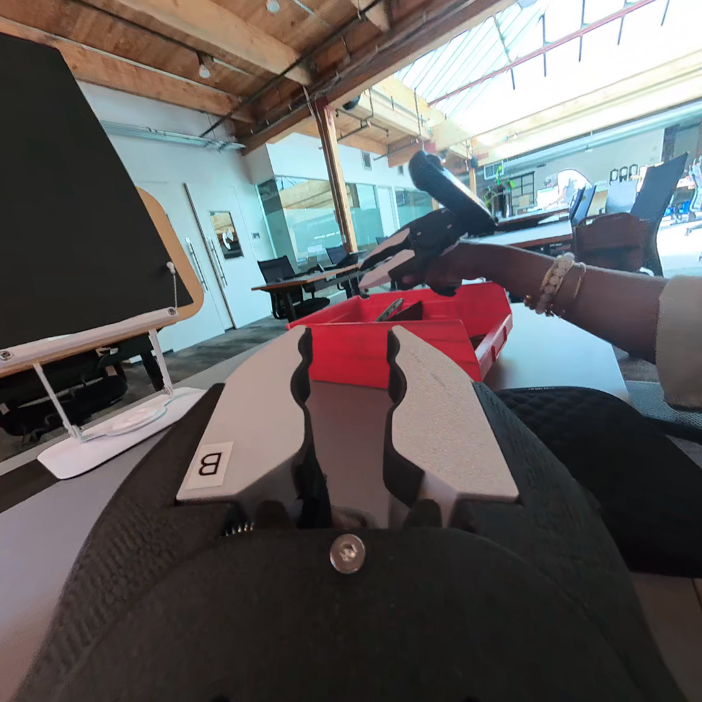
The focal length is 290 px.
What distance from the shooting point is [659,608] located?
14.2cm

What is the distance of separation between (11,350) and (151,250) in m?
0.23

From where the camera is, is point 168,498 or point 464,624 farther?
point 168,498

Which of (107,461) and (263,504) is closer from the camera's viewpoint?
(263,504)

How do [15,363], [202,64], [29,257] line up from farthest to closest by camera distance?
[202,64]
[29,257]
[15,363]

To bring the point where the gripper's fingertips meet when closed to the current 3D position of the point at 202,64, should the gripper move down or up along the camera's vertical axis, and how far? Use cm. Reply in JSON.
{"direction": "up", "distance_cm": 341.4}

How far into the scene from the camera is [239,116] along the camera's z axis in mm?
4698

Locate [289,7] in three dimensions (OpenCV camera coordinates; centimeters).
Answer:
(-67.0, -371.7, 318.3)

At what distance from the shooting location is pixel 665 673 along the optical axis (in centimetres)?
4.2

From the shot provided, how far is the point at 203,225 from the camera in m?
4.85

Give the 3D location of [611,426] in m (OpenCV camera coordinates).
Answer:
(0.209, 0.061, 0.236)

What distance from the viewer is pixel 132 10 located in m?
2.83

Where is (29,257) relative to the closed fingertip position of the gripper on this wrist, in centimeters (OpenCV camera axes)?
(-41.5, -11.6, 22.6)

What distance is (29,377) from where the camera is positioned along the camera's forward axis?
1295 mm

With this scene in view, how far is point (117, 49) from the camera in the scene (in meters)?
3.25

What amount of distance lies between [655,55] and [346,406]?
7.04 m

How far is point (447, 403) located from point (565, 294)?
33.6 cm

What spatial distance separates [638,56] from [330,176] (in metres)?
4.68

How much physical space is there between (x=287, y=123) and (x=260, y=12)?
1508 mm

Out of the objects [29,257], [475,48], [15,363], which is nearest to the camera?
[15,363]

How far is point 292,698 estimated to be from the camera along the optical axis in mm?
36

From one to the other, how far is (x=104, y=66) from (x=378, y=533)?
5.27 m

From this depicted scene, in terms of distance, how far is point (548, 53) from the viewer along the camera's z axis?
14.830ft

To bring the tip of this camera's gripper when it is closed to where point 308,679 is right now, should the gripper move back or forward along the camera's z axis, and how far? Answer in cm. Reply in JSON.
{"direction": "back", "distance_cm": 11.8}

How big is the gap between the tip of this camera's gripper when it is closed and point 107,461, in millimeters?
423

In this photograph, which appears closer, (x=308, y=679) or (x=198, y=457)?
(x=308, y=679)

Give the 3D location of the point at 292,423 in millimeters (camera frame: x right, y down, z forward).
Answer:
(-17, 21, 84)
